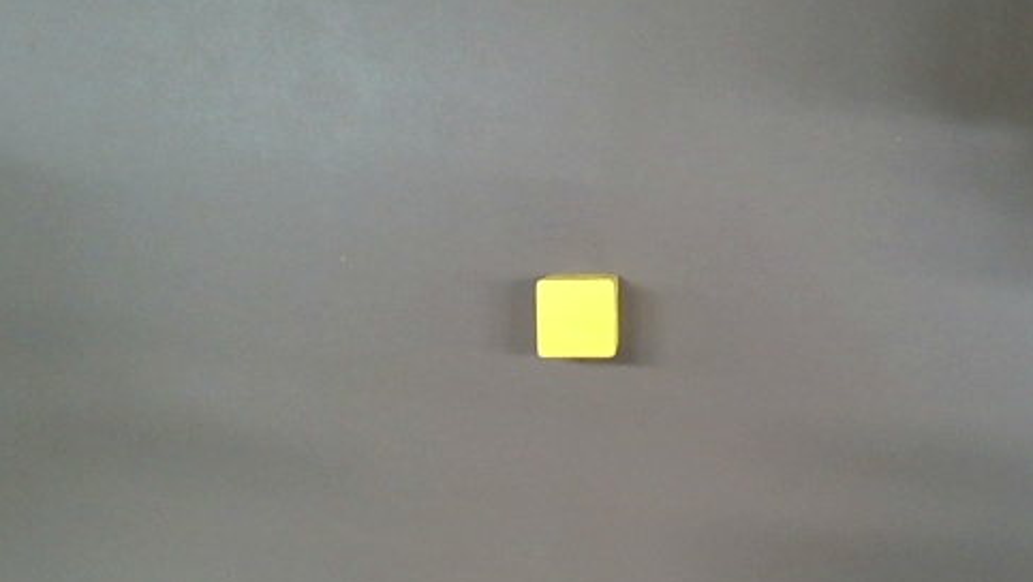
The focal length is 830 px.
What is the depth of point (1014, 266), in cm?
54.7
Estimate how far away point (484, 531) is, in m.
0.597
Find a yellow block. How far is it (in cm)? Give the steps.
Pixel: (578, 302)
Endpoints: (577, 274), (577, 358)
Size in the image = 358 - 274 = 84 px
Real size ≈ 5.3 cm
Distance from the camera = focal length × real size / size in the image = 830 × 5.3 / 84 = 52.4 cm
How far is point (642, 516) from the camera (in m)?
0.589
